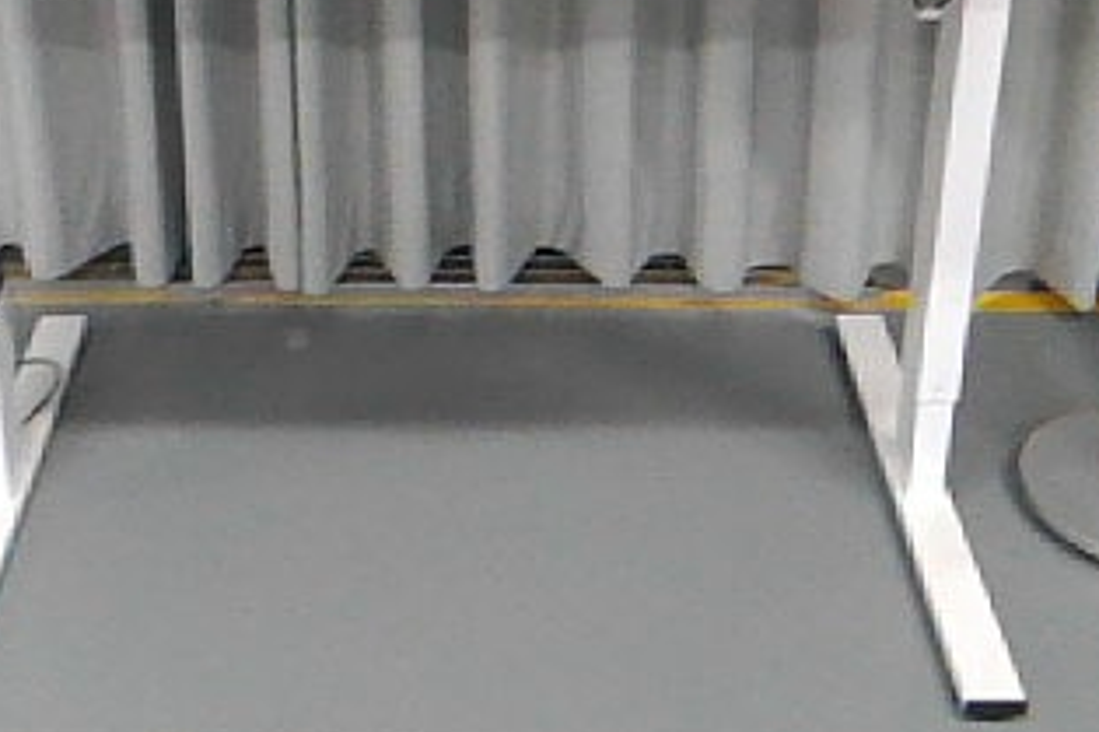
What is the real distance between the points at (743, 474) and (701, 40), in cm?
54.8
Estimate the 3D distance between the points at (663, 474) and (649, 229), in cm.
38.8
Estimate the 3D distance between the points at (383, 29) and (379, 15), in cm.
1.9
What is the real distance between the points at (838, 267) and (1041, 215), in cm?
30.7
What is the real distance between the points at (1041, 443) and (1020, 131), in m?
0.42
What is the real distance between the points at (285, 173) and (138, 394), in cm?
34.1
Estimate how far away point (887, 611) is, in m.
1.88
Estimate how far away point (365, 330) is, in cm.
233.3
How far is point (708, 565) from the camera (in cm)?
193.3
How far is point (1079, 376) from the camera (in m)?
2.29
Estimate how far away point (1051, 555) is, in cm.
192.2
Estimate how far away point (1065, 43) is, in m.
2.25
